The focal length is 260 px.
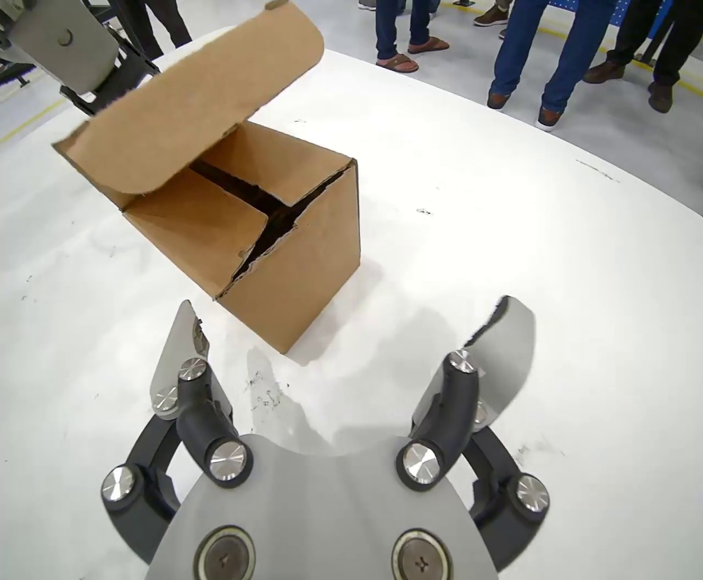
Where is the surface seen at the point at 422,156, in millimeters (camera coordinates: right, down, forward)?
(73, -113, 231)

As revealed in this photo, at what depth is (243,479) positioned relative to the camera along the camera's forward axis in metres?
0.056

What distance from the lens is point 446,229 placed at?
192 millimetres

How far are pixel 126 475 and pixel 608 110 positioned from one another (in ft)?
6.688

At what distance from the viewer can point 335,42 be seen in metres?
1.835

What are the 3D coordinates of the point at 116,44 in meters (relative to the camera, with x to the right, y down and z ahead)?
(-0.127, -0.137, 0.138)

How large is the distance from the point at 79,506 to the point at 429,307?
0.231 metres

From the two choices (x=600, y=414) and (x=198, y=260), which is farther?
(x=600, y=414)

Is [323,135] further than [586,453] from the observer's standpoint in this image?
Yes

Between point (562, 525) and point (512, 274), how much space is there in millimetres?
131

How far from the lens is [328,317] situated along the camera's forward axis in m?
0.171

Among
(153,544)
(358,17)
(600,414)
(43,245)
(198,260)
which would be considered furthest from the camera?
(358,17)

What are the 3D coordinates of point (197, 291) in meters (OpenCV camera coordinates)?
(-0.103, 0.006, 0.192)

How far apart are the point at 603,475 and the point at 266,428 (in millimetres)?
171

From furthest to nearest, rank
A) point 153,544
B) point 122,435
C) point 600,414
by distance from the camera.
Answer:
1. point 122,435
2. point 600,414
3. point 153,544

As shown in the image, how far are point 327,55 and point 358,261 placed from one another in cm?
33.7

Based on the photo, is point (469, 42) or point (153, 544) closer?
point (153, 544)

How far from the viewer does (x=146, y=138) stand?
3.04 inches

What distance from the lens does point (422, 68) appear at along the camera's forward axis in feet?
5.000

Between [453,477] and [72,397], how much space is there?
0.770 feet

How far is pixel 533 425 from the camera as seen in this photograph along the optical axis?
0.424 feet

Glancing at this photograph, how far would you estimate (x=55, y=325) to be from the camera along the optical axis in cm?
19.5

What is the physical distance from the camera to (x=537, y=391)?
13.6cm
